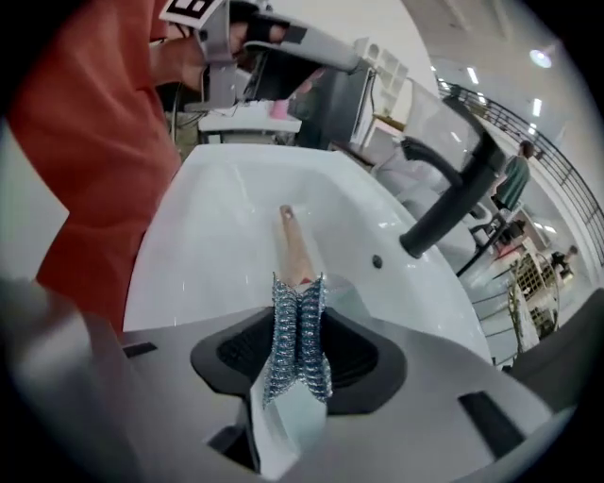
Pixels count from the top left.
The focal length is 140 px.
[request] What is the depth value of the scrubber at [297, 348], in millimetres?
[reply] 78 millimetres.
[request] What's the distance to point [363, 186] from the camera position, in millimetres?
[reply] 272 millimetres.
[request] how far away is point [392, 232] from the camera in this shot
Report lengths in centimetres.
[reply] 19.9 centimetres.
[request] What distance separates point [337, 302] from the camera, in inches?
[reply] 8.6 inches.
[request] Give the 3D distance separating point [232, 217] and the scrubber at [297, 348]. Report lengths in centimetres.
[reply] 24.1 centimetres.
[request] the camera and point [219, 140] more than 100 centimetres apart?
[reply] No.
